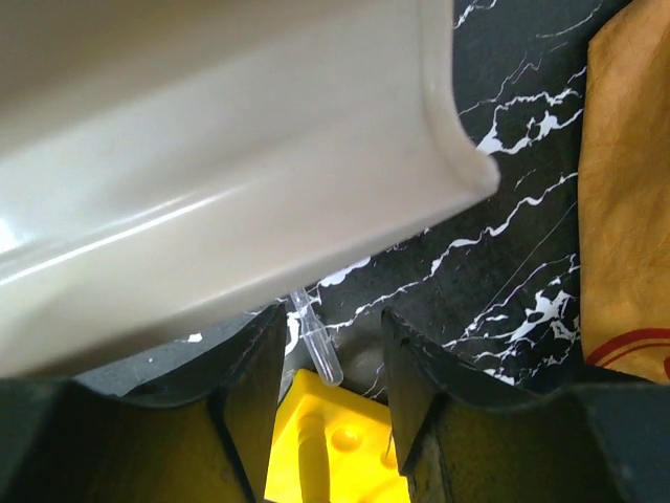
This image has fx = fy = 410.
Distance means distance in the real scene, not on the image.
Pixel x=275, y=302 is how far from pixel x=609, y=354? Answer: They're about 16.7 cm apart.
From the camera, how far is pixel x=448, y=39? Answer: 17.3 cm or so.
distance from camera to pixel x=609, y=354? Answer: About 19.9 cm from the camera.
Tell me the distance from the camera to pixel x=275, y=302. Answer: I'd say 20.5 cm.
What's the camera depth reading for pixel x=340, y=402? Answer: It's roughly 21.4 cm from the lens.
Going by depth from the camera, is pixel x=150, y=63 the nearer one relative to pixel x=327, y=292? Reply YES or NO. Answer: YES
